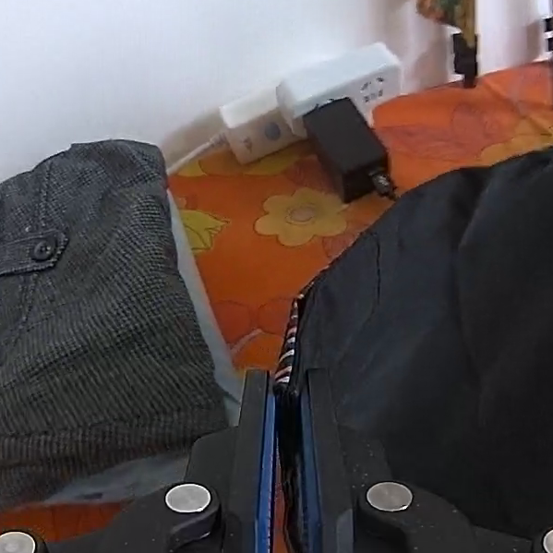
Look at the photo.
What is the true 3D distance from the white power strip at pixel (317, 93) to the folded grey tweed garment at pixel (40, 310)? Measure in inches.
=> 9.2 in
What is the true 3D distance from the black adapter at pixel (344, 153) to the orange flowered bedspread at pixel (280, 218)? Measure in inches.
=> 2.5 in
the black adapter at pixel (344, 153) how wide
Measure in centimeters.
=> 4.3 cm
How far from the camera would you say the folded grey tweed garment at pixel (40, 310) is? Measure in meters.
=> 0.290 m
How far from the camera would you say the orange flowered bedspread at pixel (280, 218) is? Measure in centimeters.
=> 39.6 cm
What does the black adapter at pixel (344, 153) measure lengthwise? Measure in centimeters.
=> 7.2 cm
